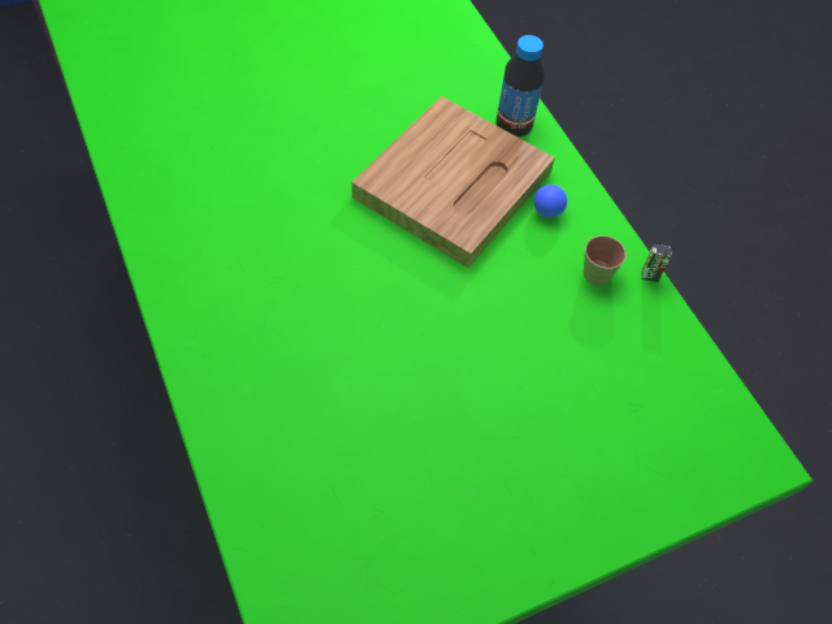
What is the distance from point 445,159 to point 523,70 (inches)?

roughly 5.5 in

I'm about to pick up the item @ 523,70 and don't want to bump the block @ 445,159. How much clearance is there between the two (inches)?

roughly 0.8 in

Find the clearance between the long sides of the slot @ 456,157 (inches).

roughly 1.0 in

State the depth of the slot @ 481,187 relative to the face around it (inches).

roughly 0.3 in

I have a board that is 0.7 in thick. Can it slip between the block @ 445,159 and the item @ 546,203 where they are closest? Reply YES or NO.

NO

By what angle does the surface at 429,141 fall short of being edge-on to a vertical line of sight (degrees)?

roughly 90 degrees

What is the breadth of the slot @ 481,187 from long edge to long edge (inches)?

roughly 1.0 in

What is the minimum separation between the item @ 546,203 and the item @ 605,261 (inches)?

roughly 2.5 in

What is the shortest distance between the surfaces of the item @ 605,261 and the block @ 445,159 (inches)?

roughly 4.0 in

